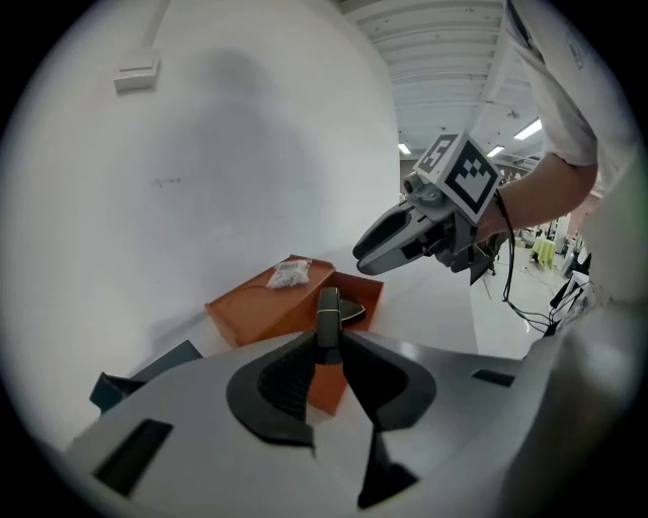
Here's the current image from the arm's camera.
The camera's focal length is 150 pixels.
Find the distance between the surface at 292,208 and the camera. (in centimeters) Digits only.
46.6
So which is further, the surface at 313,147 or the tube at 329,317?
surface at 313,147
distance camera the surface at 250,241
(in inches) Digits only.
15.0
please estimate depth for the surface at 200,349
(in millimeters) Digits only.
221
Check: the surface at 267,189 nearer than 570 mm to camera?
Yes.
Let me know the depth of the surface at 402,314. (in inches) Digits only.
11.1
